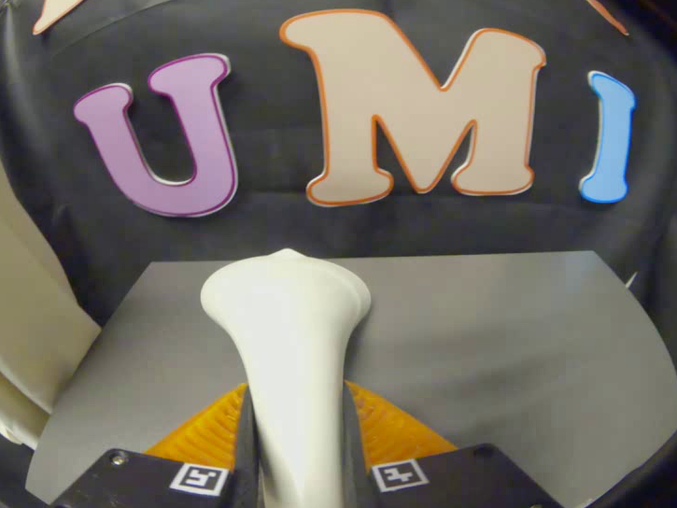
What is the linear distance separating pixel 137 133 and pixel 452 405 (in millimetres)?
542

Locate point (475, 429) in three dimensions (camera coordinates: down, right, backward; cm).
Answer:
(14.3, 10.5, -16.5)

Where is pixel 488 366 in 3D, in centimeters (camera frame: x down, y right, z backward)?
(10.8, 13.2, -21.8)

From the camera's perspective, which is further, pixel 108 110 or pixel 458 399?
pixel 108 110

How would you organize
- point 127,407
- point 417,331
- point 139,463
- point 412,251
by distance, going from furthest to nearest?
point 412,251
point 417,331
point 127,407
point 139,463

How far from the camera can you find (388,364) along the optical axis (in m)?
0.221

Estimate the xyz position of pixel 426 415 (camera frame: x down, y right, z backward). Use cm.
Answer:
(13.0, 6.7, -17.9)

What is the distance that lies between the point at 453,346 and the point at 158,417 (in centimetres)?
25.0

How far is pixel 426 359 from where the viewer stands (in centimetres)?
22.6

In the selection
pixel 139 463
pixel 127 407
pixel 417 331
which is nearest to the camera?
pixel 139 463

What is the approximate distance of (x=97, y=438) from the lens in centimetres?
12.6

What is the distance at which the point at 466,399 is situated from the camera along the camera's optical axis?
190mm

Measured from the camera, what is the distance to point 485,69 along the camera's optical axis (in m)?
0.291

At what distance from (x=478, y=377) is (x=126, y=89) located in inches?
22.96

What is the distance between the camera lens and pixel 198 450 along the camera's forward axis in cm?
7.3

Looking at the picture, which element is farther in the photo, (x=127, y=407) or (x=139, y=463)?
(x=127, y=407)

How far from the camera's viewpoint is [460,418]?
174 millimetres

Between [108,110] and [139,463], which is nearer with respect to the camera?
[139,463]

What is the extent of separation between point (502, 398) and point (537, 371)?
55mm

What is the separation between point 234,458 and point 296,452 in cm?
3.5

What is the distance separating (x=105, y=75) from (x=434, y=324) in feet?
1.909

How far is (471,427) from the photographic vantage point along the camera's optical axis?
0.167m

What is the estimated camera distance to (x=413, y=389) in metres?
0.199
